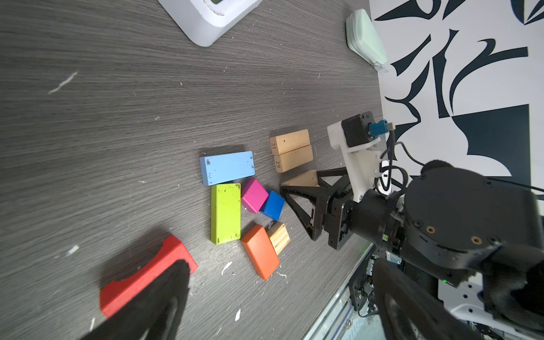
**Question:** Depth reading at the red block @ x=129, y=289? Measure in centimeters. Answer in a sentence.
**Answer:** The camera sees the red block @ x=129, y=289 at a depth of 13.8 cm.

**Question:** Pixel x=363, y=229 is how far from the camera? Measure in centimeters. Answer in a sentence.
**Answer:** Looking through the camera, pixel x=363, y=229 is about 20.9 cm away.

**Question:** Looking at this photo, what's the depth of pixel x=62, y=46? Measure in centimeters. Answer in a sentence.
**Answer:** From the viewpoint of this photo, pixel x=62, y=46 is 14.0 cm away.

**Question:** Which is closer to where the photo was taken from, pixel x=358, y=142 or pixel x=260, y=193? Answer in a sentence.
**Answer:** When pixel x=358, y=142 and pixel x=260, y=193 are compared by distance to the camera, the closer is pixel x=358, y=142.

**Question:** Find which of pixel x=350, y=293 and pixel x=416, y=37 lies farther from the camera. Answer in a sentence.
**Answer:** Of pixel x=350, y=293 and pixel x=416, y=37, the one sitting further away is pixel x=416, y=37.

**Question:** Guess how far pixel x=69, y=257 is from the lens. Measure in centimeters. Answer in a sentence.
**Answer:** The camera sees pixel x=69, y=257 at a depth of 13.8 cm.

**Question:** how far pixel x=350, y=293 from the red block @ x=129, y=289
Measure in centimeters. Answer in a sentence.
**Answer:** Taking depth into account, pixel x=350, y=293 and the red block @ x=129, y=289 are 41.6 cm apart.

